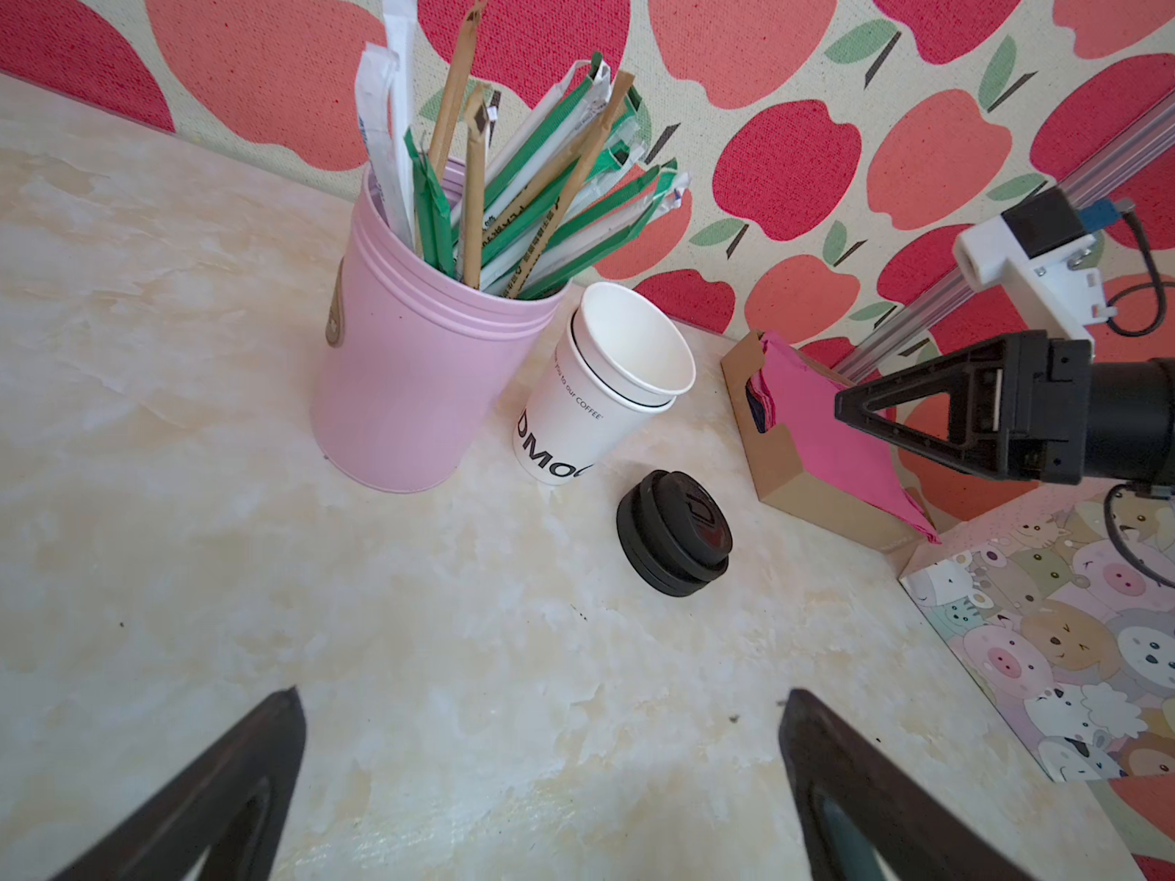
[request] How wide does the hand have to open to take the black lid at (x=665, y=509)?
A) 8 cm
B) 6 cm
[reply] A
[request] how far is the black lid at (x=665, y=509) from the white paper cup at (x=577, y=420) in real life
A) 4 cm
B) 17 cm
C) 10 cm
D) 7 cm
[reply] C
